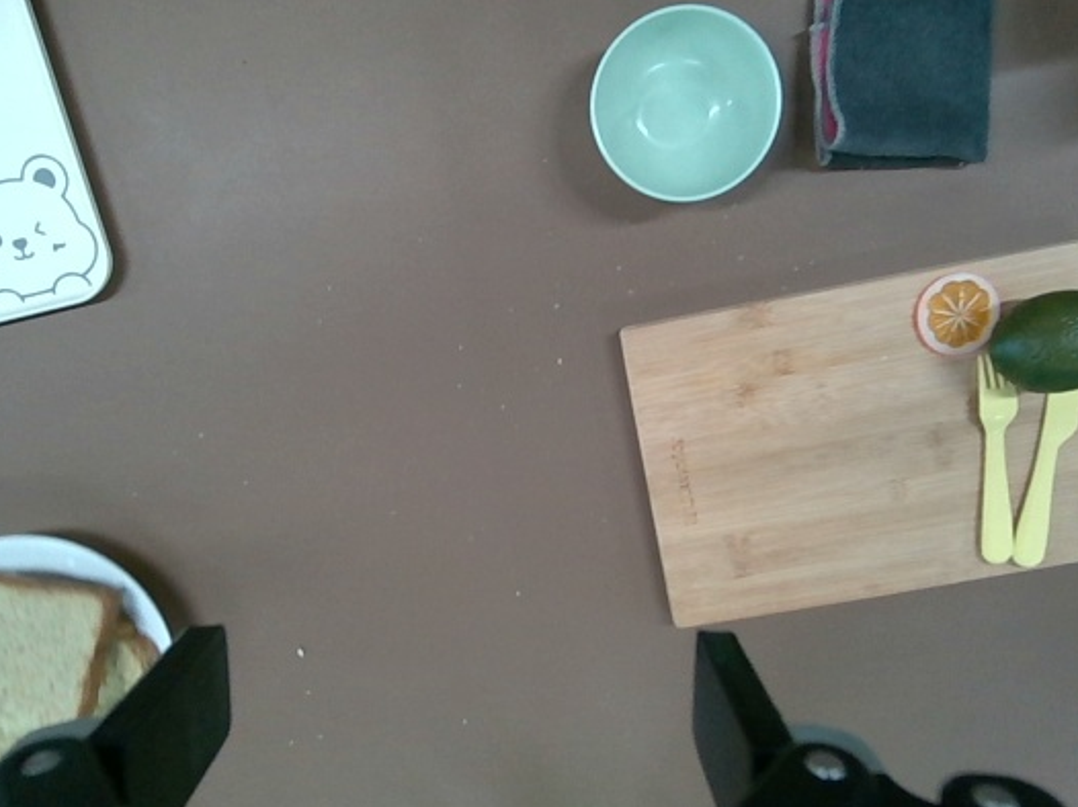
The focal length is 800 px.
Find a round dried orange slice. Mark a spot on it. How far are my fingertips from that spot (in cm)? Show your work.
Where the fingertips would meet: pixel (469, 650), depth ~ 16.4 cm
Round dried orange slice: pixel (956, 316), depth ~ 54.6 cm
Forward = object depth - fingertip depth = 54.6 - 16.4 = 38.2 cm
Right of the fingertips ~ 31.2 cm
Down from the fingertips ~ -9.1 cm
Total distance = sqrt(forward**2 + right**2 + down**2) = sqrt(38.2**2 + 31.2**2 + (-9.1)**2) = 50.2 cm
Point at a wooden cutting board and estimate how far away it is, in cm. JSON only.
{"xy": [810, 441], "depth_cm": 57.4}
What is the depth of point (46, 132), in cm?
57.2
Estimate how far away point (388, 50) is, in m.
0.55
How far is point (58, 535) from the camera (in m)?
0.64
